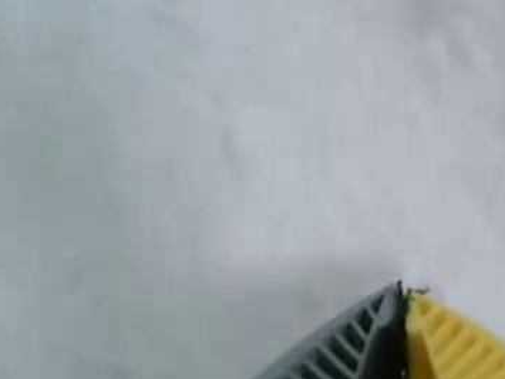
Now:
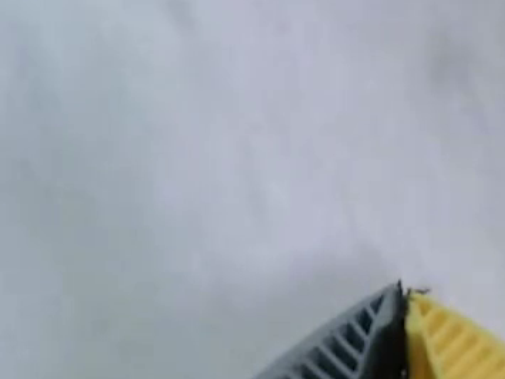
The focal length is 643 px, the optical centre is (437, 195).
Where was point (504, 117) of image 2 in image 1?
[490, 68]
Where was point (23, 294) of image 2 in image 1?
out of view
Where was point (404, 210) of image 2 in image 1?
[387, 169]
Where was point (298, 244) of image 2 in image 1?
[277, 208]
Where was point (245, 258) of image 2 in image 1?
[222, 224]
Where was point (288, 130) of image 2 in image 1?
[261, 88]
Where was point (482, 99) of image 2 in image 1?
[467, 49]
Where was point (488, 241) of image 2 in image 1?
[476, 199]
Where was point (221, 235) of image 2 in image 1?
[196, 201]
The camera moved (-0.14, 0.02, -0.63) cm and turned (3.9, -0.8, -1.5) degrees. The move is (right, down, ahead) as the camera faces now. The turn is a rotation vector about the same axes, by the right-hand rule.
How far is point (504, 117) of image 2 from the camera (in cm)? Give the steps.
In image 1: (490, 68)
Lens distortion: small
With the camera's turn undone = (490, 68) rotated by (-3.9, 0.8, 1.5) degrees = (501, 114)
Disparity in x = 501 - 504 = -3 px, too small to triangulate
Depth ≈ 14.3 cm
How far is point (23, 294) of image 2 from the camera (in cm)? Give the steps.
In image 1: out of view, so can't triangulate
Depth ≈ 14.6 cm
